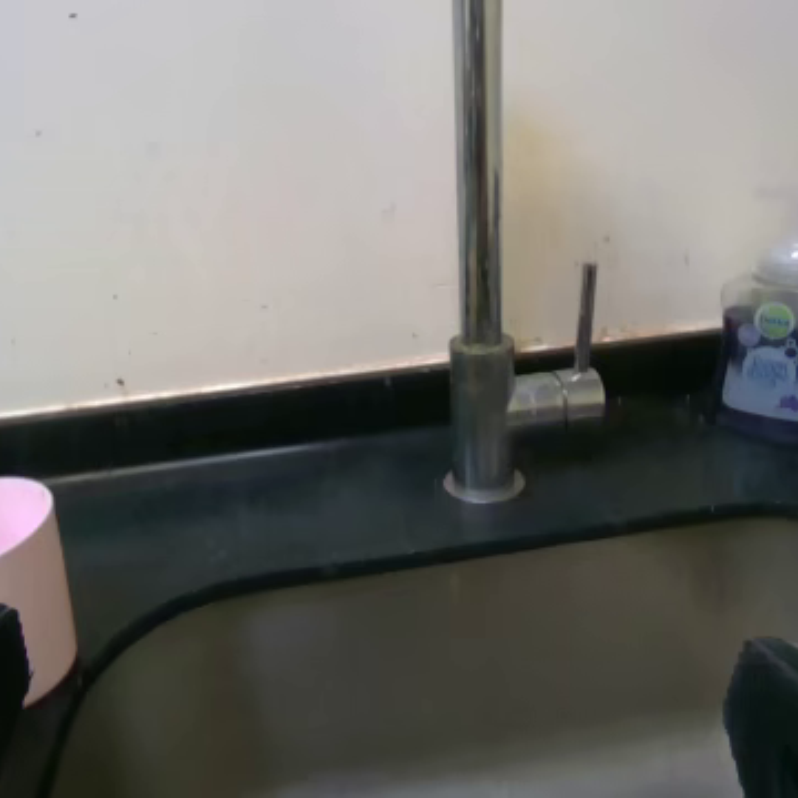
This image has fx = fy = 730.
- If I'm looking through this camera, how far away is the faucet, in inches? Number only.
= 16.2
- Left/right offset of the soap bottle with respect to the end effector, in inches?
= right: 9.7
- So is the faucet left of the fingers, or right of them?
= right
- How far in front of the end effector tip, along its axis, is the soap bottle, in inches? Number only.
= 13.9
